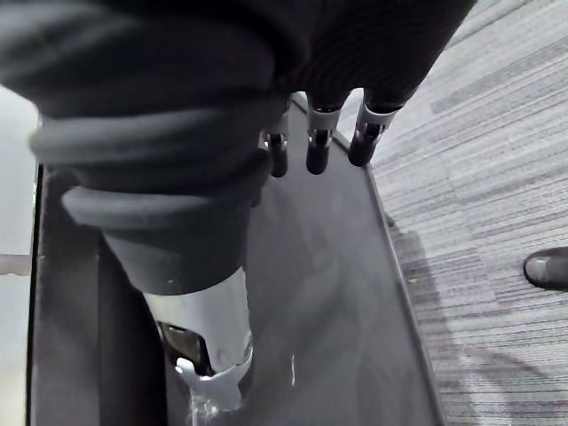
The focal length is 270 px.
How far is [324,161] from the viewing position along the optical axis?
0.175m

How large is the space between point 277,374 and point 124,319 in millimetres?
120

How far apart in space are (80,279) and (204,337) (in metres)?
0.034

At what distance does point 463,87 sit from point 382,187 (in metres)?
0.269

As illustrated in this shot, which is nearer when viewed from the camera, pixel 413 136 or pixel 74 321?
pixel 74 321

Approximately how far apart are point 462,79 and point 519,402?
25.53 inches

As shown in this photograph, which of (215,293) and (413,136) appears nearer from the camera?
(215,293)

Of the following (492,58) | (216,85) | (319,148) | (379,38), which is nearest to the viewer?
(216,85)

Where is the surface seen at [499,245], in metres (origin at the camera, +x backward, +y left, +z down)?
(-0.512, -0.428, 0.045)

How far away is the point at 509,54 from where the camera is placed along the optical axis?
21.40 inches

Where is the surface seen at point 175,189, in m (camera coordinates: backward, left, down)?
(-0.048, 0.018, -0.006)

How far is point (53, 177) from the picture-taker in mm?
68

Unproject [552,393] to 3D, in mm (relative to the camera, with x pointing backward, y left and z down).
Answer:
(-438, -471, 293)

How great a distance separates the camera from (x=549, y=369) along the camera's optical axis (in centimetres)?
44.5

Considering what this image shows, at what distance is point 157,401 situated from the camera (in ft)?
0.246

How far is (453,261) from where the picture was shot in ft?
1.811

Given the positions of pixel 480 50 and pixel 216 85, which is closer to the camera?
pixel 216 85

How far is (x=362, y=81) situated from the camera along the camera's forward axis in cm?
8.1

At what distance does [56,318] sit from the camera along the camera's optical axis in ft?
0.199

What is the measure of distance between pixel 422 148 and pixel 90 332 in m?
0.702

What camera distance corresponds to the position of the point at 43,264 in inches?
2.44

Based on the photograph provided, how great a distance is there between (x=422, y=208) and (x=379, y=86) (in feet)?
1.953

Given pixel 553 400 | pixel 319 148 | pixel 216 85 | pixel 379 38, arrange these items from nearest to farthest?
pixel 216 85
pixel 379 38
pixel 319 148
pixel 553 400
